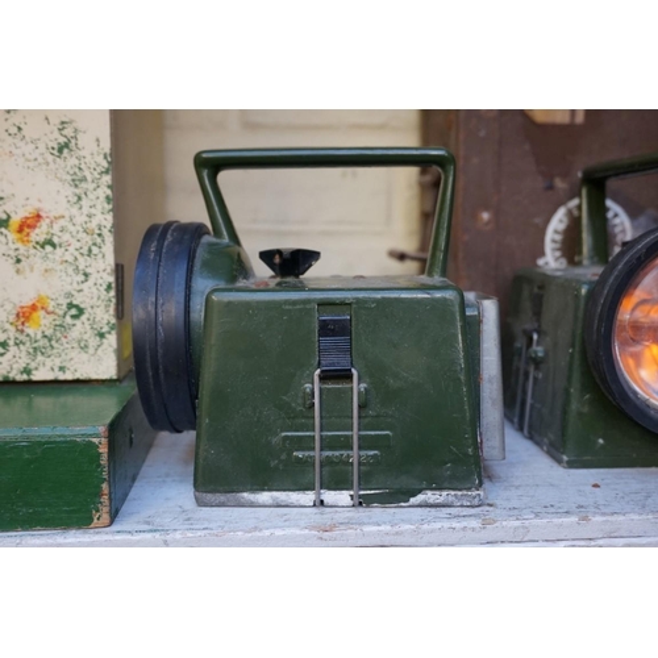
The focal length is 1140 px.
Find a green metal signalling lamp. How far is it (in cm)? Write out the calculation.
Location: (317, 359)
Edge pixels: (138, 273), (502, 449)
Apparent size = √((502 - 138)² + (449 - 273)²) = 404 px
True size ≈ 23.2 cm
Distance = focal length · true size / apparent size = 1140 · 23.2 / 404 = 65.5 cm
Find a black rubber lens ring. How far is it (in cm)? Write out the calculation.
Location: (165, 325)
Edge pixels: (165, 430), (167, 223)
Apparent size = √((167 - 165)² + (430 - 223)²) = 207 px
True size ≈ 12.2 cm
Distance = focal length · true size / apparent size = 1140 · 12.2 / 207 = 67.2 cm
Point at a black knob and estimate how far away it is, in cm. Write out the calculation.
Location: (290, 261)
Edge pixels: (261, 259), (319, 259)
Apparent size = 319 - 261 = 58 px
True size ≈ 3.7 cm
Distance = focal length · true size / apparent size = 1140 · 3.7 / 58 = 72.7 cm
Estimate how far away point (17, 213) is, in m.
0.73
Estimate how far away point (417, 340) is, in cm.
64.8
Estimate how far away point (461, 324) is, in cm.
64.8
